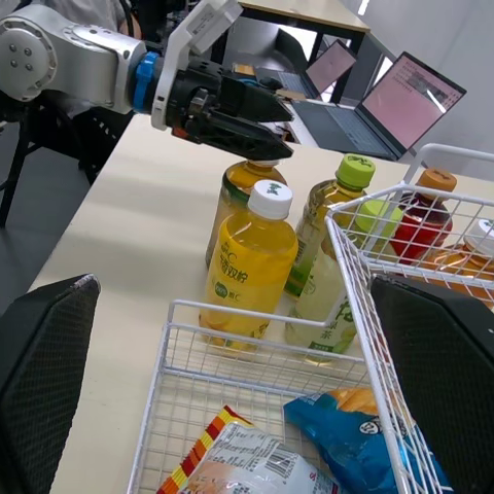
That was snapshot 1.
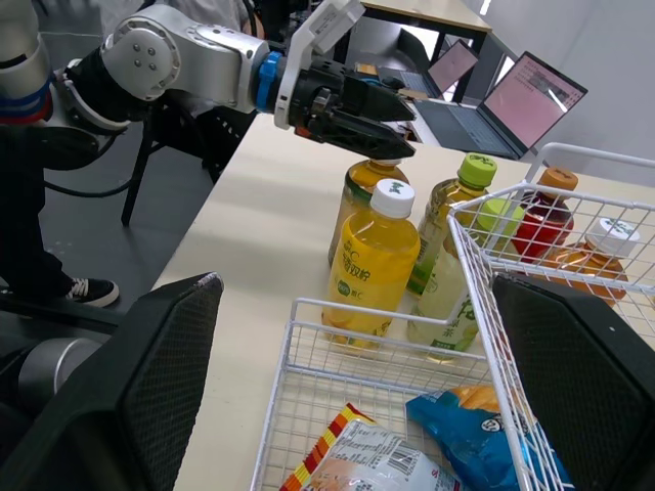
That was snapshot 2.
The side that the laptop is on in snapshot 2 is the right.
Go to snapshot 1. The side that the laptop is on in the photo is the right.
